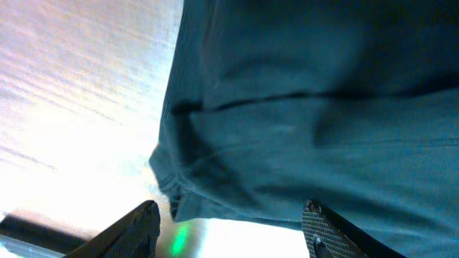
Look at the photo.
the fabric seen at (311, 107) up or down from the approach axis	Up.
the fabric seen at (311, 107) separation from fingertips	6.2cm.
